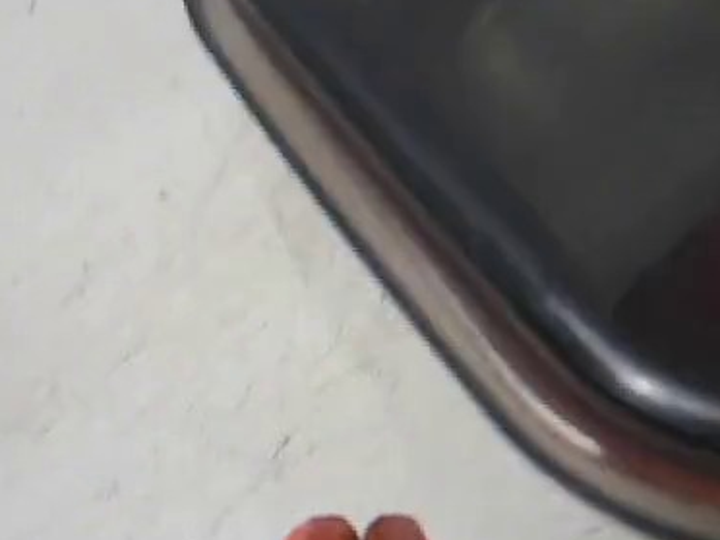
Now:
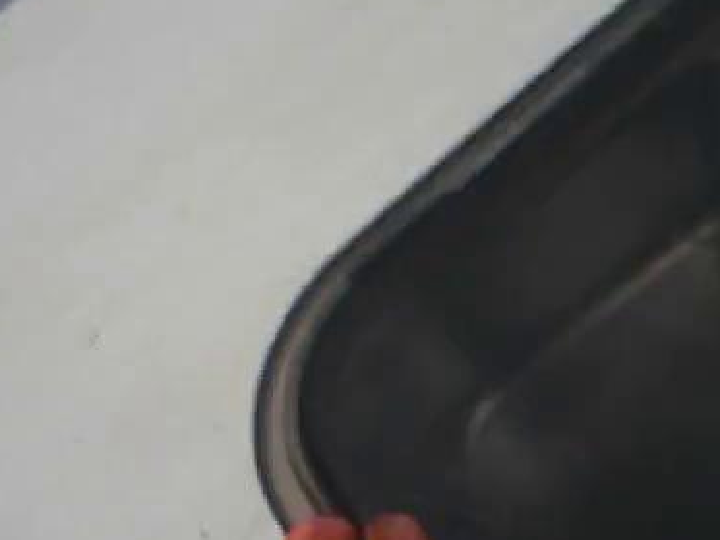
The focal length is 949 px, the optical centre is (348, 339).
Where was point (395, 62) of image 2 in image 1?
out of view
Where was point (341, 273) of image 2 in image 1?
out of view
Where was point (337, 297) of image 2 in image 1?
out of view
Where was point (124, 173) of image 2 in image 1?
out of view
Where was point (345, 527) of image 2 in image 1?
on the gripper
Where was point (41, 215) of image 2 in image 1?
out of view
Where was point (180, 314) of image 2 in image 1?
out of view
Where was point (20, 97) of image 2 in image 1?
out of view
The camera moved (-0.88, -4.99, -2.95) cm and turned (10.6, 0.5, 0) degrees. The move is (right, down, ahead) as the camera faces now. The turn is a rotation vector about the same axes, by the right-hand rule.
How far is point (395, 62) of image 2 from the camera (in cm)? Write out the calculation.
Same point in image 1: out of view, so can't triangulate
Depth ≈ 32.7 cm
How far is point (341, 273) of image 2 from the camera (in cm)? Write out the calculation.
Same point in image 1: out of view, so can't triangulate
Depth ≈ 20.6 cm
